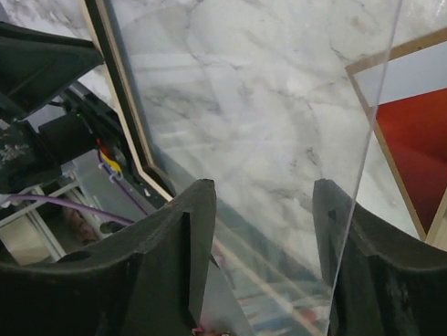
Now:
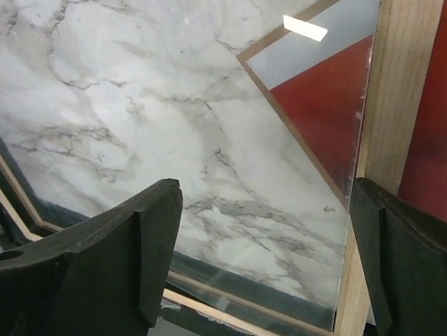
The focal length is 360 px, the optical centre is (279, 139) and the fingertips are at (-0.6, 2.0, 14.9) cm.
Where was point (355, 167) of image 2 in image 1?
[437, 206]
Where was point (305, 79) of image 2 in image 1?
[410, 105]
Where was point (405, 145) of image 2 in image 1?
out of view
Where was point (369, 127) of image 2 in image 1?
out of view
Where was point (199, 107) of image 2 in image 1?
[301, 105]
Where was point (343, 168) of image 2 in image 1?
[428, 203]
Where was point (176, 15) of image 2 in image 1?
[298, 16]
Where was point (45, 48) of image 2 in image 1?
[183, 23]
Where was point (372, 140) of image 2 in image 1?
out of view
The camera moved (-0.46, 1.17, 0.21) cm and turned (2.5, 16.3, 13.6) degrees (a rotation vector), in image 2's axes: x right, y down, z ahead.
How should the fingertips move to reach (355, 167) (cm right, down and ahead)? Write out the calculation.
In image 1: (437, 206)
Lens distortion: small
Without the rotation = (437, 206) rotated by (-2.5, -16.3, -13.6) degrees = (339, 191)
Shift in y = 191 - 167 = 24 px
Pixels from centre = 191 - 139 = 52 px
Depth = (focal length × move down - pixels from centre × move ahead) / shift = (360 × 1.17 - 52 × 0.21) / 24 = (421.2 - 10.92) / 24 = 410.28 / 24 = 17.1 cm
Right of the camera = (x - centre x) × depth / focal length = (355 - 279) × 17.1 / 360 = 3.6 cm
Down from the camera = (y - centre y) × depth / focal length = (167 - 139) × 17.1 / 360 = 1.3 cm
From the fingertips = (right, down, depth) - fingertips = (3.6, 1.3, 17.1) - (-0.6, 2.0, 14.9) = (4.2, -0.7, 2.2) cm
Would the fingertips close on that exact spot? no
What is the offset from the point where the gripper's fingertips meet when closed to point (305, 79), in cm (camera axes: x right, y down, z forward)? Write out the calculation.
In image 1: (410, 105)
Lens distortion: small
Without the rotation = (410, 105) rotated by (-2.5, -16.3, -13.6) degrees = (294, 106)
Shift in y = 106 - 79 = 27 px
Pixels from centre = 106 - 139 = -33 px
Depth = (focal length × move down - pixels from centre × move ahead) / shift = (360 × 1.17 - (-33) × 0.21) / 27 = (421.2 - (-6.93)) / 27 = 428.13 / 27 = 15.9 cm
Right of the camera = (x - centre x) × depth / focal length = (305 - 279) × 15.9 / 360 = 1.1 cm
Down from the camera = (y - centre y) × depth / focal length = (79 - 139) × 15.9 / 360 = -2.6 cm
From the fingertips = (right, down, depth) - fingertips = (1.1, -2.6, 15.9) - (-0.6, 2.0, 14.9) = (1.7, -4.6, 1.0) cm
Would the fingertips close on that exact spot? no
